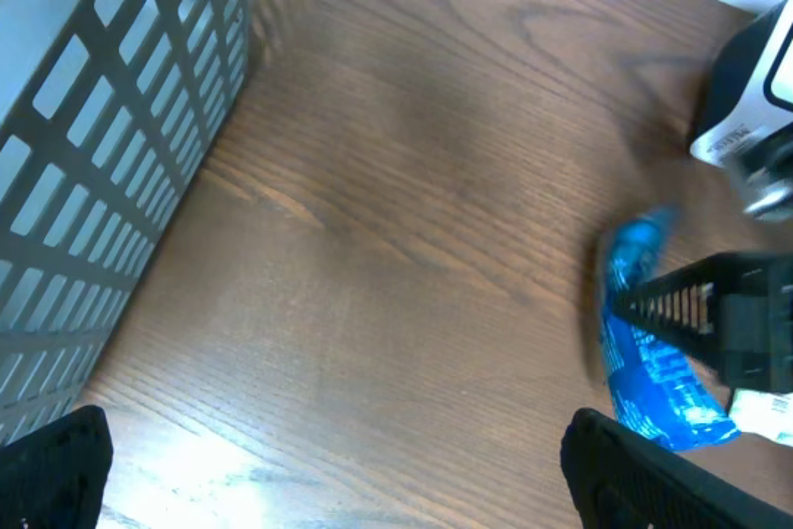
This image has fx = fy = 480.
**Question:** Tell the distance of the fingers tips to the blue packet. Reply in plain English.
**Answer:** roughly 33.1cm

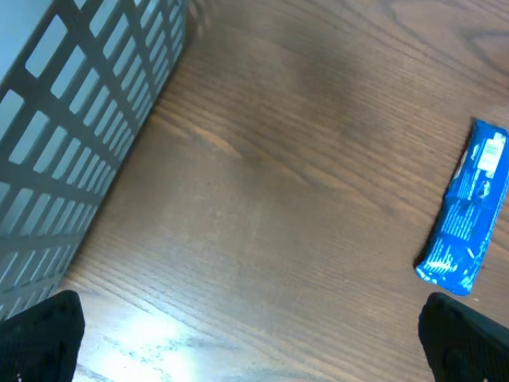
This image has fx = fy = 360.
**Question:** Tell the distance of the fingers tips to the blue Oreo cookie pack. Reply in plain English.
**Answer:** roughly 36.5cm

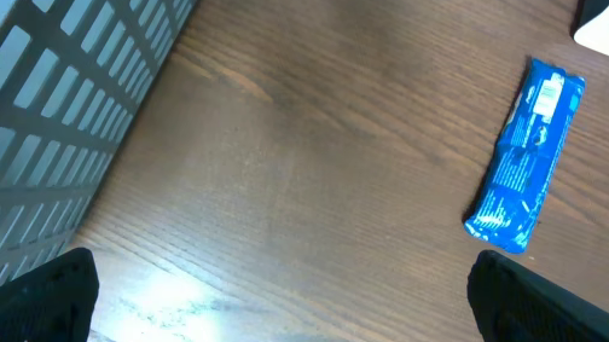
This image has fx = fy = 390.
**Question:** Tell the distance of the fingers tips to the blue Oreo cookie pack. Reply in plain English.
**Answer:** roughly 36.5cm

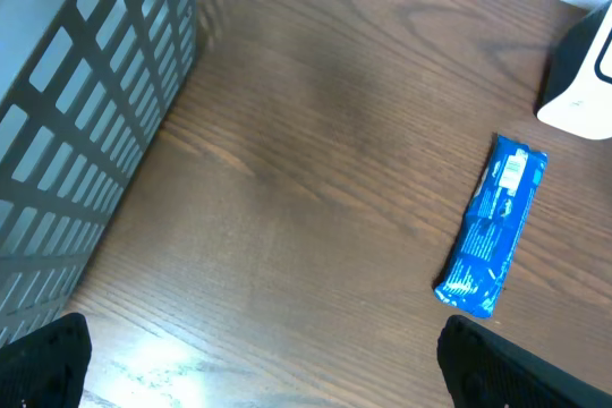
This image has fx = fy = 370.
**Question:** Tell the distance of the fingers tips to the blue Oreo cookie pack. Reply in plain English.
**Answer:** roughly 36.5cm

